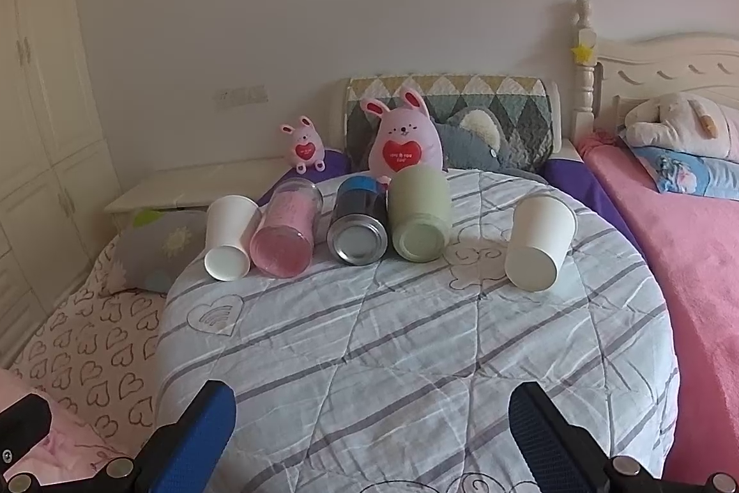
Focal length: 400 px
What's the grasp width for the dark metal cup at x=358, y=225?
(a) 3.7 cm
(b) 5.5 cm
(b)
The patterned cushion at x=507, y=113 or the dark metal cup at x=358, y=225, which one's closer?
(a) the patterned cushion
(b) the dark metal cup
(b)
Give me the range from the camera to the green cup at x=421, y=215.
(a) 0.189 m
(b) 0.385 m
(b)
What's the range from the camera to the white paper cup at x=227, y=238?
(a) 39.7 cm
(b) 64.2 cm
(a)
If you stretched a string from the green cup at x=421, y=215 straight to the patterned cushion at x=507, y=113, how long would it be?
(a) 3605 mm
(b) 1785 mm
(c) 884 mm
(c)
